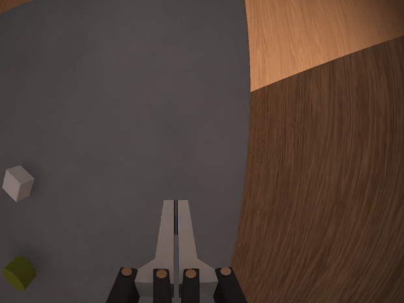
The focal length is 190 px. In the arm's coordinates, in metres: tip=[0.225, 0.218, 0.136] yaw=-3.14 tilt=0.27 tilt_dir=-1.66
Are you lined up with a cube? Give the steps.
Cube: at (17, 183)
Going straight down, the gripper lands at: (174, 190)
Error right in the picture ~ -0.153 m
Error up in the picture ~ 0.005 m
Picture right, in the arm's axes = (cos(yaw), sin(yaw)) = (cos(-3.14), sin(-3.14)) = (-1.000, -0.002)
Picture up, in the arm's axes = (-sin(yaw), cos(yaw)) = (0.002, -1.000)
Move = error right * picture right + error up * picture up = -0.153 * (-1.000, -0.002) + 0.005 * (0.002, -1.000) = (0.153, -0.005) m
New position = tip + move = (0.225, 0.218) + (0.153, -0.005) = (0.378, 0.213) m
Length of the move = sqrt(0.153**2 + (-0.005)**2) = 0.153 m
Lined up (within 0.02 m)? 0.153 >= 0.02, so no
